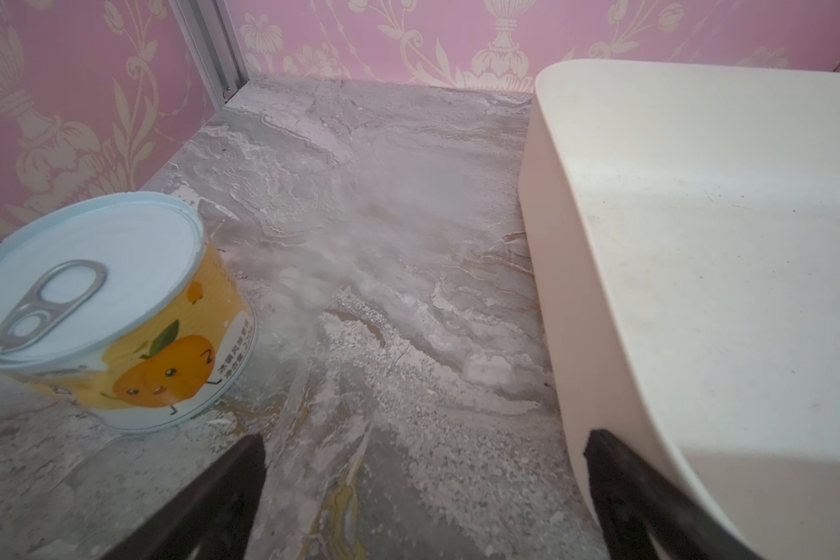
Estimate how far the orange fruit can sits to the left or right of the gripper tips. 0.104 m to the left.
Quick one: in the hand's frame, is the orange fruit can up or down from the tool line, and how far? 0.023 m up.
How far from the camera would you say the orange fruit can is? 0.109 m.
